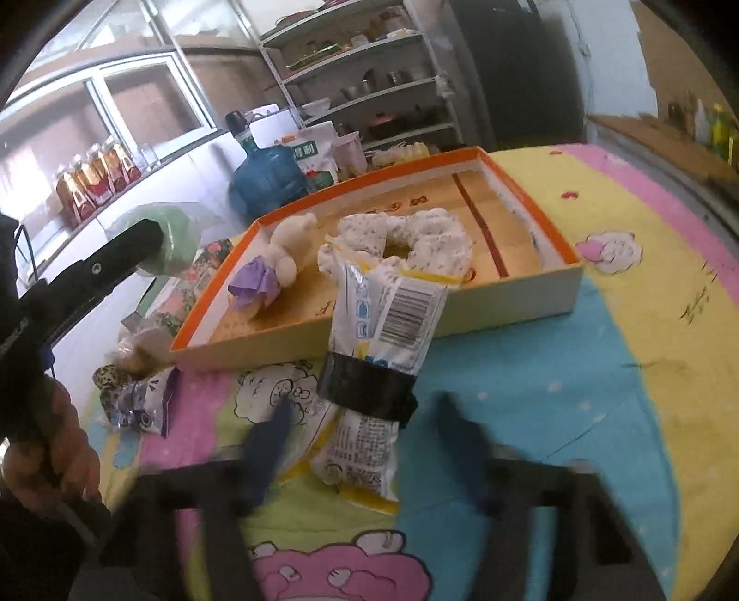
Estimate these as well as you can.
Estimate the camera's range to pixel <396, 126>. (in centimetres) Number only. 154.9
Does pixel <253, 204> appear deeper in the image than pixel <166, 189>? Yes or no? yes
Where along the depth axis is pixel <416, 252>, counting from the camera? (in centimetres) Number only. 17.0
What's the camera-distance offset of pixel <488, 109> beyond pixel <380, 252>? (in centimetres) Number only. 99.6
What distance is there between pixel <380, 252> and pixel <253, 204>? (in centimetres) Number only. 98.1
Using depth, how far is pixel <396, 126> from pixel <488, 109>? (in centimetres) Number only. 62.9
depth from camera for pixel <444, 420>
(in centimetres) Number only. 10.2
